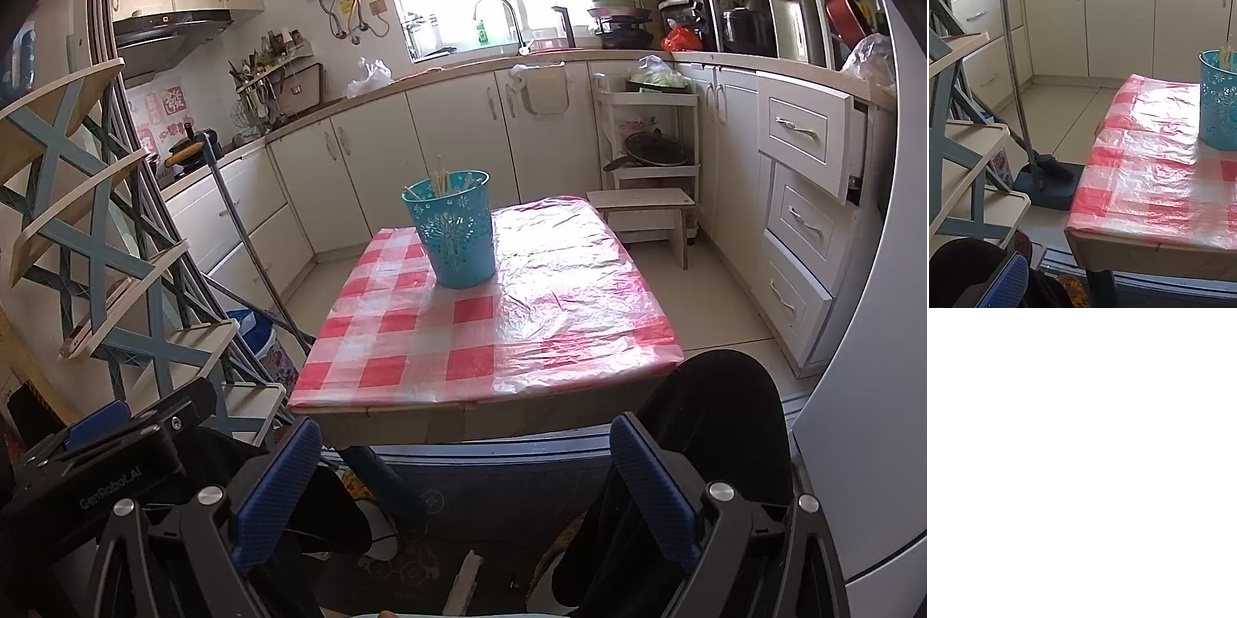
What's the distance to the turquoise perforated basket located at column 1233, row 99 from the camera position?
Answer: 0.440 metres.
What's the distance to the spot at pixel column 1002, row 9 from the camera position?
Answer: 0.644 metres.
What's the distance to the red-and-white checked cloth located at column 1225, row 189 from the camera position?
Answer: 0.428 metres.
What's the distance to the spot at pixel column 1199, row 213 from the camera position?
Answer: 0.393 metres.
